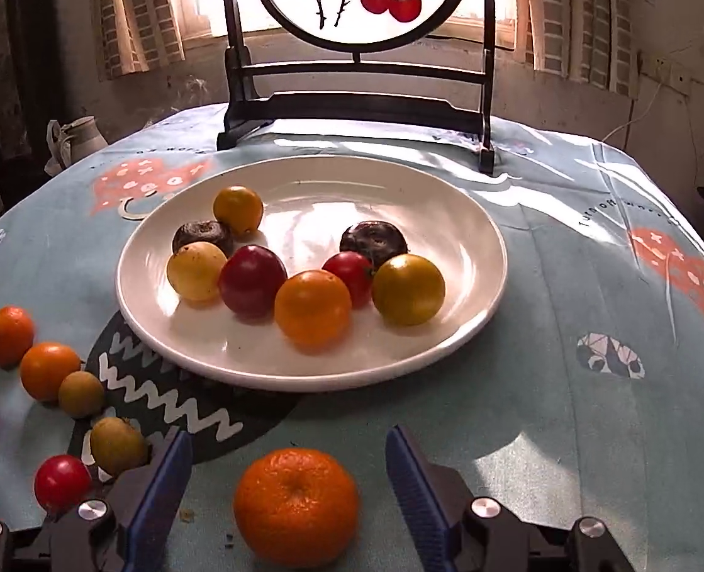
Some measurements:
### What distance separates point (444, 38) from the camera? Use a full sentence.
Point (444, 38) has a depth from the camera of 89.8 cm.

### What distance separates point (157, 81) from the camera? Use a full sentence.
Point (157, 81) has a depth from the camera of 112.1 cm.

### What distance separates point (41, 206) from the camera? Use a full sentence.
Point (41, 206) has a depth from the camera of 36.1 cm.

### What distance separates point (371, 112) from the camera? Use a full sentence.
Point (371, 112) has a depth from the camera of 49.0 cm.

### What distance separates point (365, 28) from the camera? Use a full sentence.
Point (365, 28) has a depth from the camera of 42.0 cm.

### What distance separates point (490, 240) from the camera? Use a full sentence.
Point (490, 240) has a depth from the camera of 24.9 cm.

